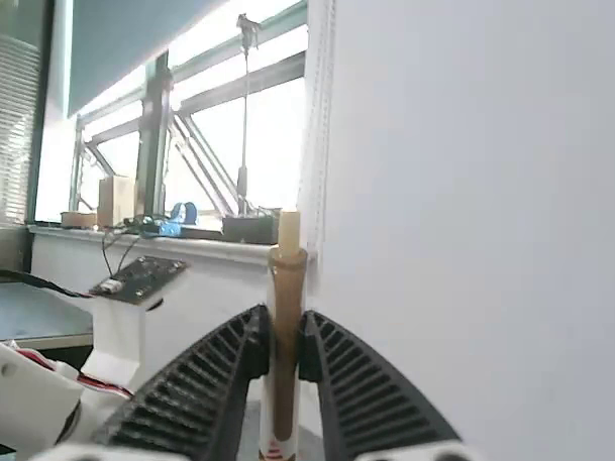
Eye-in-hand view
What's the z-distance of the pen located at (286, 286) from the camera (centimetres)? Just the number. 11.6
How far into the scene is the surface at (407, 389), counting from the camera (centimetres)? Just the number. 9.2
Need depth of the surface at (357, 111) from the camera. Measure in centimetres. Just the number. 72.5
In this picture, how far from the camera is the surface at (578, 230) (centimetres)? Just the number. 47.8
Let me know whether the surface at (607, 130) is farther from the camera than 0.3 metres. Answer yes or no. yes
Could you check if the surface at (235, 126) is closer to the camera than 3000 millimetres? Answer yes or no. yes
